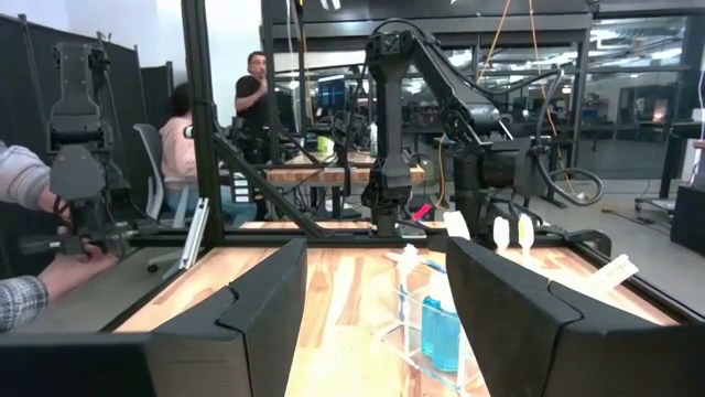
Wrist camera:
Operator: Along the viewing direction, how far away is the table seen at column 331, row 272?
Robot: Roughly 62.5 cm from the viewpoint.
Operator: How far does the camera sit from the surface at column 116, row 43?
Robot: It's roughly 327.8 cm from the lens.
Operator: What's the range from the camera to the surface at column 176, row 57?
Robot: About 342.8 cm from the camera.
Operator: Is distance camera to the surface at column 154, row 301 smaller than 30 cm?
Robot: No.
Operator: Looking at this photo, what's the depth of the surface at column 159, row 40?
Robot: Close to 336.6 cm.
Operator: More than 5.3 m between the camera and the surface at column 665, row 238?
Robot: No.
